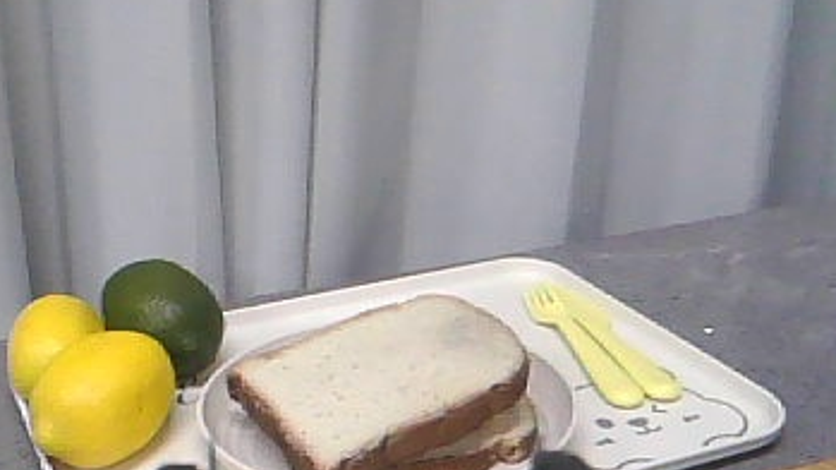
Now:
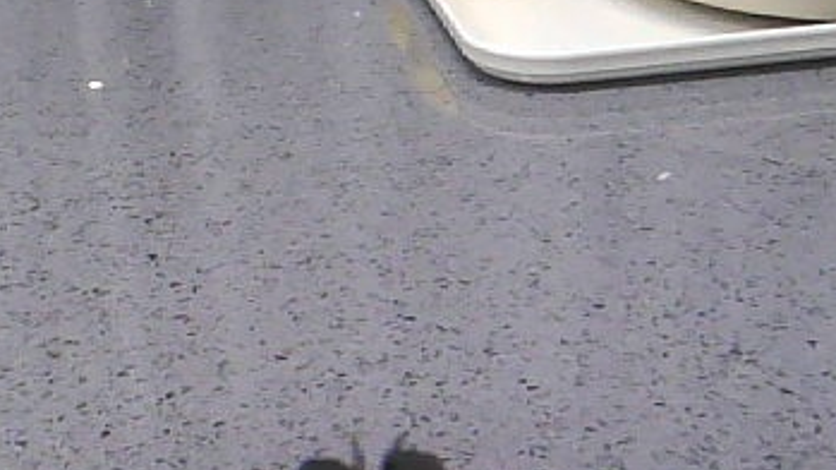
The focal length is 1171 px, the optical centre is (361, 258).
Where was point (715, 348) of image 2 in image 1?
out of view
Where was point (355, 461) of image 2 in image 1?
out of view
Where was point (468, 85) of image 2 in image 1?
out of view
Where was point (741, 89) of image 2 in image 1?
out of view
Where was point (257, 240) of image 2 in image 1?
out of view
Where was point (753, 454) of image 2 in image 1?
out of view
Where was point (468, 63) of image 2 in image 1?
out of view
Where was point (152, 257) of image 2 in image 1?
out of view
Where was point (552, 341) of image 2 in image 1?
out of view
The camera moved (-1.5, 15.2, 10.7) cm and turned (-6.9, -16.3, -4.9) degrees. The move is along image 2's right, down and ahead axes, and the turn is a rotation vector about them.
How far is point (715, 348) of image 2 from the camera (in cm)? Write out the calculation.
Match in image 1: out of view, so can't triangulate
Estimated depth ≈ 25.7 cm
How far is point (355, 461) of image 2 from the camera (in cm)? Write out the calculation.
Match in image 1: out of view, so can't triangulate
Estimated depth ≈ 22.7 cm
